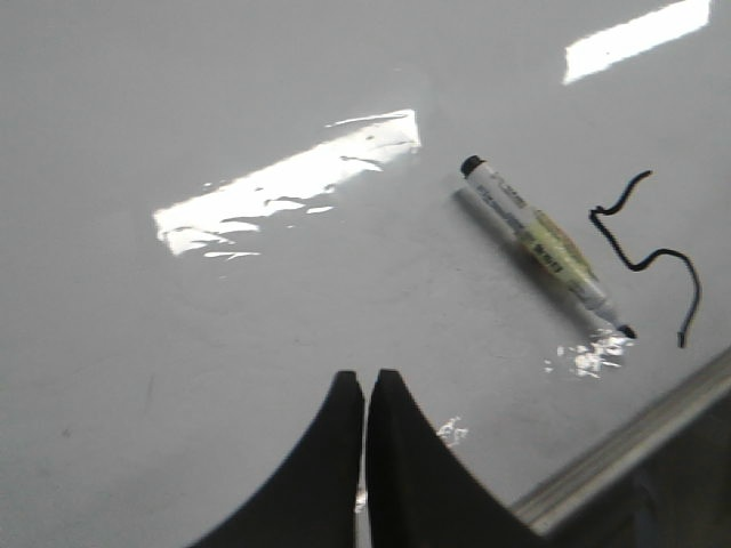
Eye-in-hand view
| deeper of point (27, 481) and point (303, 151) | point (303, 151) |
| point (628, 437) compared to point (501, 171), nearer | point (628, 437) |
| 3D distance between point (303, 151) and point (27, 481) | 20 cm |
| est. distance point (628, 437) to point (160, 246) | 25 cm |
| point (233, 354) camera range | 26 cm |
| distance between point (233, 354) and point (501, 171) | 19 cm |
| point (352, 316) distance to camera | 28 cm |
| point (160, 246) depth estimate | 28 cm |
